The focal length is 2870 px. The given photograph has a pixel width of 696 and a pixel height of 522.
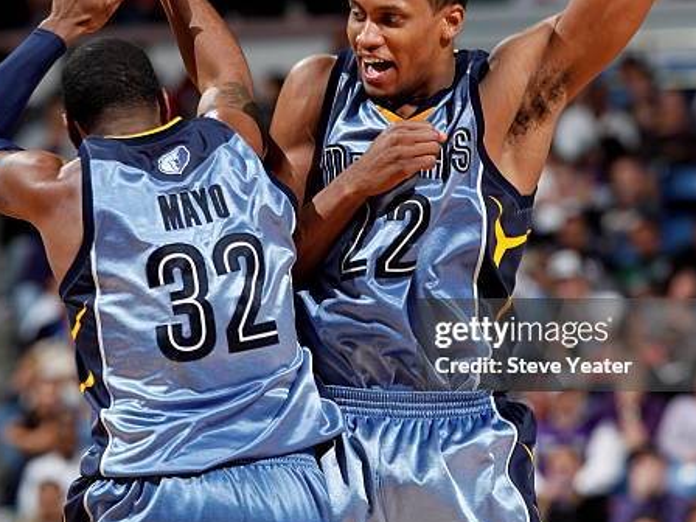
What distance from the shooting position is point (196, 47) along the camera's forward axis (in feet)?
26.1

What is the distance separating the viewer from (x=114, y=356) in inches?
273

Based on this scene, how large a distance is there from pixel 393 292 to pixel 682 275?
9.50m

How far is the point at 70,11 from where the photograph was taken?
304 inches

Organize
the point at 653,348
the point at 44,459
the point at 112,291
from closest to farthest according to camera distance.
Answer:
the point at 112,291 < the point at 653,348 < the point at 44,459

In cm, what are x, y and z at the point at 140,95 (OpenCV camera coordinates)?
(-53, -42, 728)

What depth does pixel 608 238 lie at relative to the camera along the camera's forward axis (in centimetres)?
1831

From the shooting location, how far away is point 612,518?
48.8 feet

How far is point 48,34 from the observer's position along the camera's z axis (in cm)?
764

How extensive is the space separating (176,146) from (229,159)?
0.14 m

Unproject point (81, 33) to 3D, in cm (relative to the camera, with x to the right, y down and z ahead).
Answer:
(-72, -62, 776)

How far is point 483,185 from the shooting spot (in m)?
7.57

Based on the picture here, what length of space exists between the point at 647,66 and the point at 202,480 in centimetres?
1439

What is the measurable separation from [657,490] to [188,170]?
8.06 m

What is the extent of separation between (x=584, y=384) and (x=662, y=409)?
4903 millimetres

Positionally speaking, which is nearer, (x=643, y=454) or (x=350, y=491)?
(x=350, y=491)

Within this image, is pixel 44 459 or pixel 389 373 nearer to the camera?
pixel 389 373

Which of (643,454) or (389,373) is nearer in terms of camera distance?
(389,373)

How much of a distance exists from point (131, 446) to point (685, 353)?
7706 mm

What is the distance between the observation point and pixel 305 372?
722cm

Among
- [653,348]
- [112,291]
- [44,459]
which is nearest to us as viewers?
[112,291]

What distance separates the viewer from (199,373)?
6891mm

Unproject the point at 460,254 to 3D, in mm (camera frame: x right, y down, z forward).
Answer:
(294, -18, 7488)
